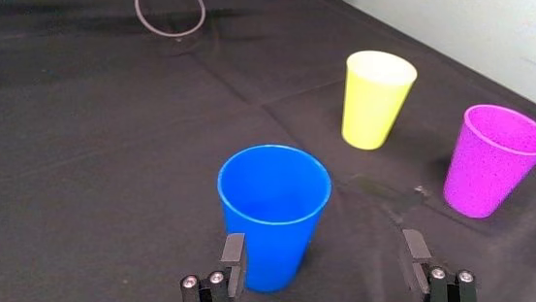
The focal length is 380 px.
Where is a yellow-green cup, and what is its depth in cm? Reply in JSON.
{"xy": [375, 98], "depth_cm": 33.6}
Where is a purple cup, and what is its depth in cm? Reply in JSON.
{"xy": [493, 157], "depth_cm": 28.0}
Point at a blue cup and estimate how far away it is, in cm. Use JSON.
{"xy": [274, 213], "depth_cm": 27.3}
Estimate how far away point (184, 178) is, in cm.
32.2
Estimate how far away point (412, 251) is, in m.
0.163
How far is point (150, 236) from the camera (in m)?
0.272
